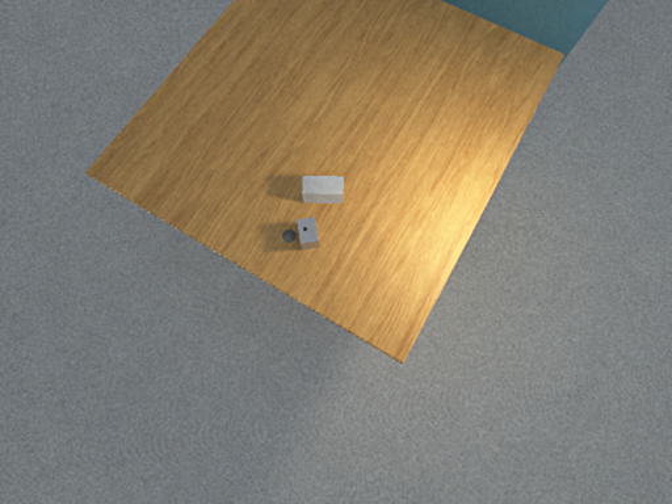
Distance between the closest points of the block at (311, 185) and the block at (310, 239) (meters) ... 0.068 m
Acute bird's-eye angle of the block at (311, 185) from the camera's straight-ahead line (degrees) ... 89 deg
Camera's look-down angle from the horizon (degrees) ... 74 deg
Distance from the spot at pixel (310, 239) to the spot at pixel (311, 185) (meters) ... 0.161 m
